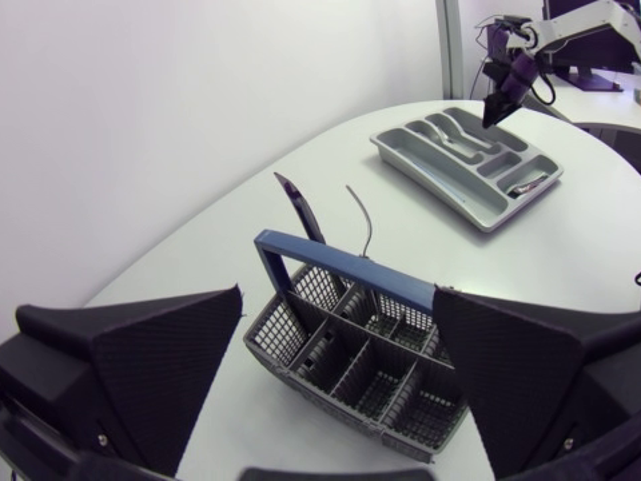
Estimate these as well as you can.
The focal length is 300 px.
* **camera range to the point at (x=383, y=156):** 65.6 centimeters
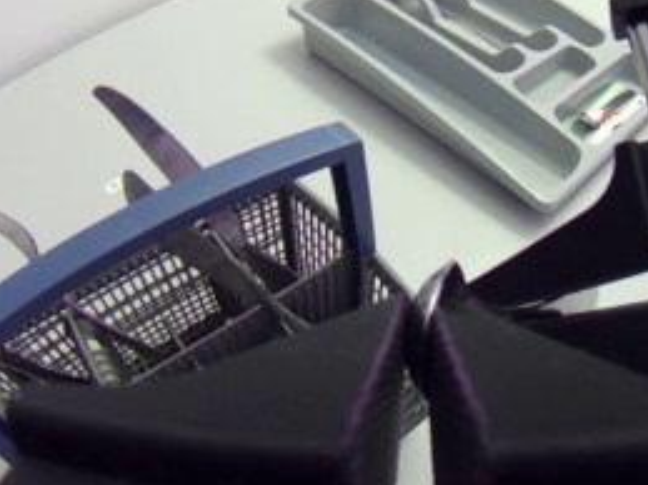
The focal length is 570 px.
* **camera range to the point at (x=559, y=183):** 49.0 centimeters
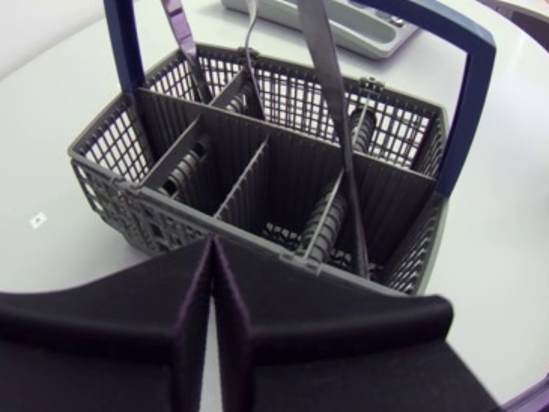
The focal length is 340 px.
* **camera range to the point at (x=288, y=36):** 49.5 centimeters
